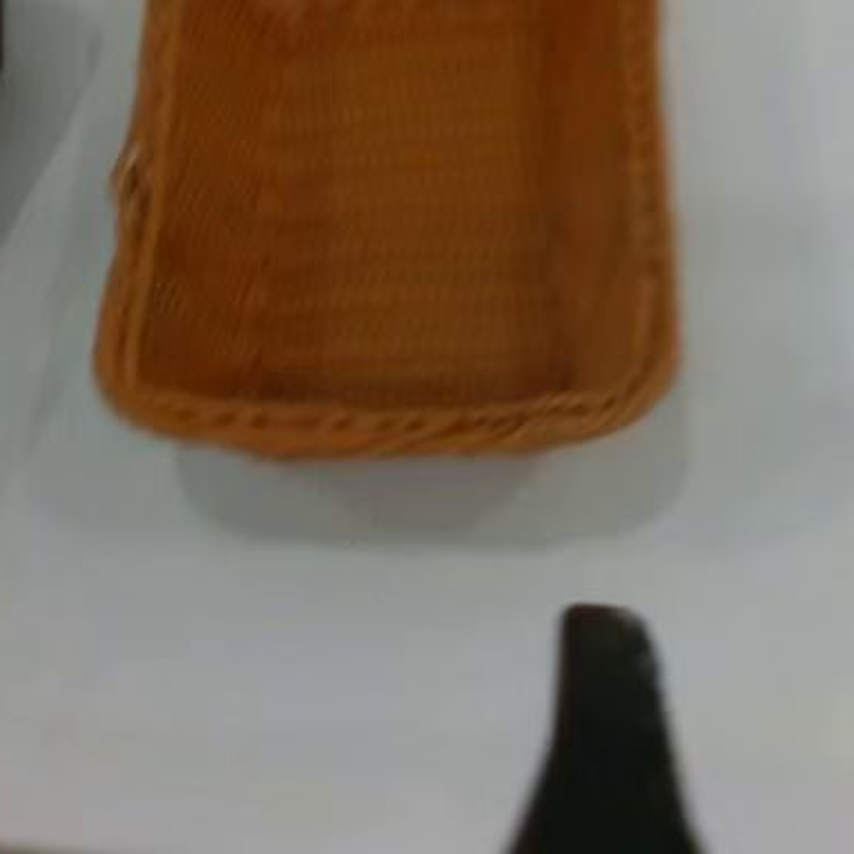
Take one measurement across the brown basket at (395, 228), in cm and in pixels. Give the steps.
Actual span ≈ 18.8 cm
Edge pixels: (133, 131), (661, 118)
Span in pixels = √((661 − 133)² + (131 − 118)²) = 528 px
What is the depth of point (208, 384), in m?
0.501
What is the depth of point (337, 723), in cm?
46.6
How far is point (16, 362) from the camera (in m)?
0.548
